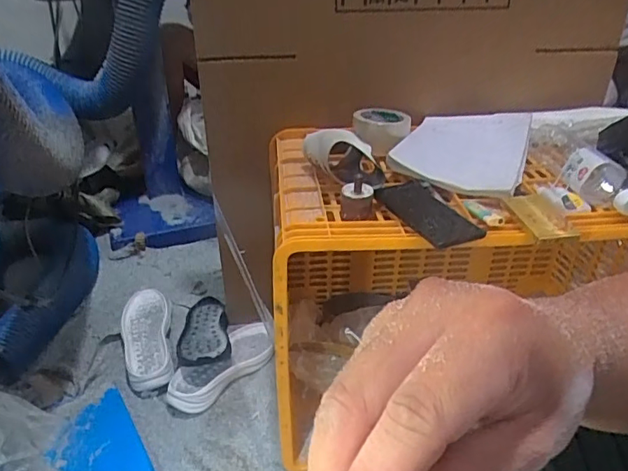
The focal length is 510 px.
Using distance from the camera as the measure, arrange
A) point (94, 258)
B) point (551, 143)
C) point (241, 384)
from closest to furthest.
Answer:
point (551, 143) → point (241, 384) → point (94, 258)

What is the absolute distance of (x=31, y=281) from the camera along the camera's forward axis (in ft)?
4.443

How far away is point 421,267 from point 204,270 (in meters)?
0.605

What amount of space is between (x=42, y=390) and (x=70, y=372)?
70mm

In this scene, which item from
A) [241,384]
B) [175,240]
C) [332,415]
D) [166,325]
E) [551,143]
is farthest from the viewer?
[175,240]

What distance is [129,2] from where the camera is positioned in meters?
1.187

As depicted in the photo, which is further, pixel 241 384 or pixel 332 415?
pixel 241 384

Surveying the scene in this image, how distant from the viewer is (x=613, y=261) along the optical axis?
102.3 cm

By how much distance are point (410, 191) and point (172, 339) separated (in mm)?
716

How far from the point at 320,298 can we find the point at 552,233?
639mm

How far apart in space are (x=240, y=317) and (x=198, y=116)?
69.7cm

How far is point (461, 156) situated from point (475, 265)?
0.387 metres

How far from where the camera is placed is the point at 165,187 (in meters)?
1.653

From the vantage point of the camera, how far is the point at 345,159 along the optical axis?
869 millimetres

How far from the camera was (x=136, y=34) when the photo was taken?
1215mm

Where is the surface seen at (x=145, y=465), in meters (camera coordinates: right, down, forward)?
(-0.286, 0.391, 0.875)

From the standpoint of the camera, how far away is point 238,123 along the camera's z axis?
92.2cm

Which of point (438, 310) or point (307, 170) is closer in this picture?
point (438, 310)

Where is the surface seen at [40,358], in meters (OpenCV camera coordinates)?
(-0.565, 0.254, 1.064)

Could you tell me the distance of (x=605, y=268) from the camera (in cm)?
103.9

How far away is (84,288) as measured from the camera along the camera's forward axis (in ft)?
4.202

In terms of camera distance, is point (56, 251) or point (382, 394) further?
point (56, 251)

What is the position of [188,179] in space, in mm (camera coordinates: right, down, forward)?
(-411, -182, 1684)
